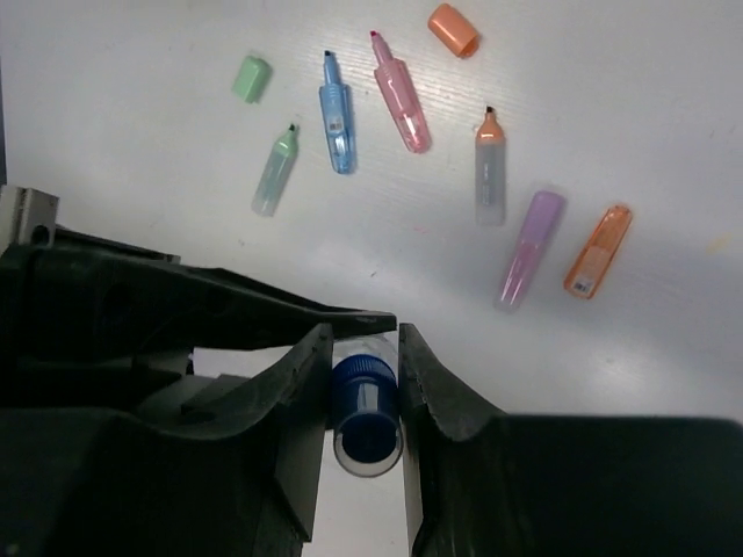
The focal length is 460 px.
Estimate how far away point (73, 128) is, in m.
0.56
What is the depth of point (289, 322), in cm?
14.7
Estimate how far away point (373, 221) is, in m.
0.46
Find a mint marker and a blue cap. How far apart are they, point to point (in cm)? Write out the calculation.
Mint marker: pixel (275, 173), depth: about 47.7 cm
Blue cap: pixel (366, 400), depth: about 11.9 cm
Gap across the image: about 17.6 cm
Depth gap = 47.7 - 11.9 = 35.8 cm
Total distance = sqrt(gap across the image^2 + depth gap^2) = sqrt(17.6^2 + 35.8^2) = 39.9 cm
